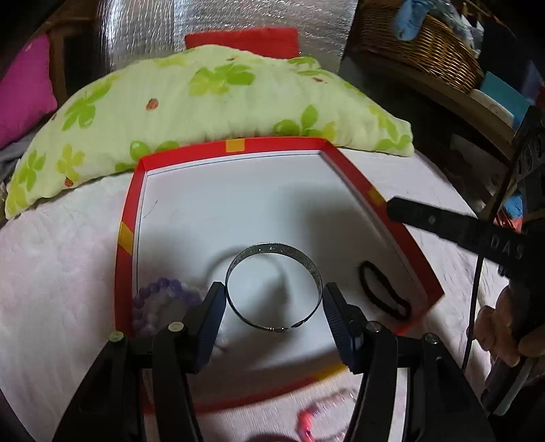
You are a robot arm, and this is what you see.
In this photo, of the red-rimmed tray at pixel (279,143) and the green leaf-print pillow at pixel (204,102), the one closer to the camera is the green leaf-print pillow.
The depth of pixel (198,343) is 7 cm.
By my estimate, pixel (318,404) is 11 cm from the camera.
